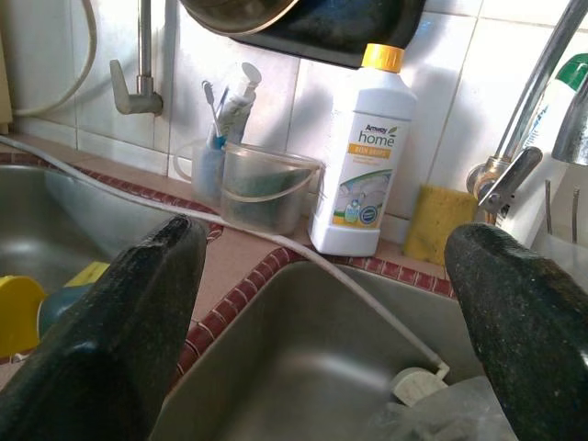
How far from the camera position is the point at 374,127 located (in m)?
0.369

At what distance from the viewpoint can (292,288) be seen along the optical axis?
1.396 ft

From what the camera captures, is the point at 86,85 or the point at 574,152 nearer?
the point at 574,152

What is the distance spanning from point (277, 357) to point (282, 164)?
229 millimetres

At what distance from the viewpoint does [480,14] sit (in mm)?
394

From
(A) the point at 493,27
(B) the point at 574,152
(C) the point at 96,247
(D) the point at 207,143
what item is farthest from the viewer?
(C) the point at 96,247

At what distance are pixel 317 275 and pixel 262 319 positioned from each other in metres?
0.082

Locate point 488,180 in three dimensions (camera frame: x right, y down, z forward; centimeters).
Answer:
(20.4, -3.7, 38.7)

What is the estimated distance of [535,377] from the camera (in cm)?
6.4

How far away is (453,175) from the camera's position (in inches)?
17.49

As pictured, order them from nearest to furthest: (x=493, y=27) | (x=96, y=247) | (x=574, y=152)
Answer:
1. (x=574, y=152)
2. (x=493, y=27)
3. (x=96, y=247)

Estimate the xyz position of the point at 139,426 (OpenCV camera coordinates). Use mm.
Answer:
(-27, 37, 64)

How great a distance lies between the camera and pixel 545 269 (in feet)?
0.229

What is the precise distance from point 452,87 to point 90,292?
0.447 m

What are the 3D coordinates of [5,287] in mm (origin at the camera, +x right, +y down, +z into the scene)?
(-286, 71, 366)

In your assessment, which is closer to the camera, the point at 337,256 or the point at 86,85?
the point at 337,256

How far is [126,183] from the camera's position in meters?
0.533

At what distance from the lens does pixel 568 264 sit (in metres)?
0.377

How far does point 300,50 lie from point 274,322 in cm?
32.5

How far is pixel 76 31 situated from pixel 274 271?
0.494 metres

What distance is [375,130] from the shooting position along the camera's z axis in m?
0.371

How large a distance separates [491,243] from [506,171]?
0.317 metres

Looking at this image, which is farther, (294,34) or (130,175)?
(130,175)
